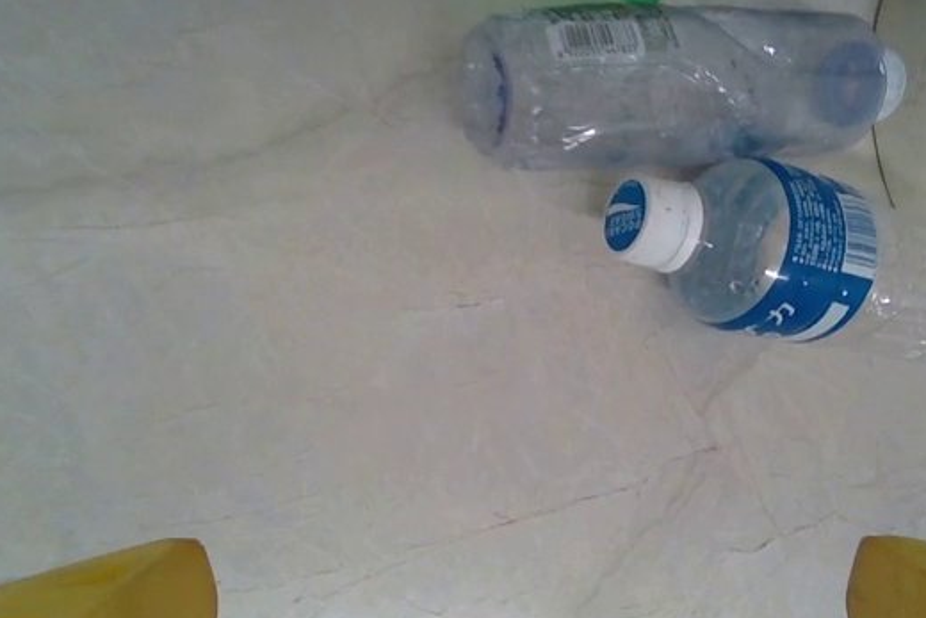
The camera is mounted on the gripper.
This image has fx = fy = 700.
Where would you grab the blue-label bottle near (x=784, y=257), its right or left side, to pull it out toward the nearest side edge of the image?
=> Right
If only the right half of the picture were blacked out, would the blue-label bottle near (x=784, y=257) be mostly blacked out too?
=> Yes
